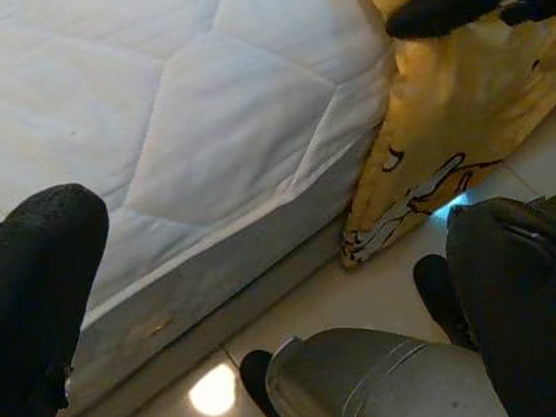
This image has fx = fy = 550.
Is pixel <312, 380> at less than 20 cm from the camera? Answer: Nope
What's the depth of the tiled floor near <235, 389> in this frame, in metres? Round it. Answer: Roughly 0.82 m
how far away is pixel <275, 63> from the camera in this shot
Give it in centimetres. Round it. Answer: Roughly 33 cm
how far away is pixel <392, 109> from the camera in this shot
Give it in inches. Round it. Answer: Roughly 16 in
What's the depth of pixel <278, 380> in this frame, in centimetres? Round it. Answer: Roughly 47 cm
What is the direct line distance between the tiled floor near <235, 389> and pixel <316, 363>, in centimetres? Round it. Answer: Roughly 45 cm
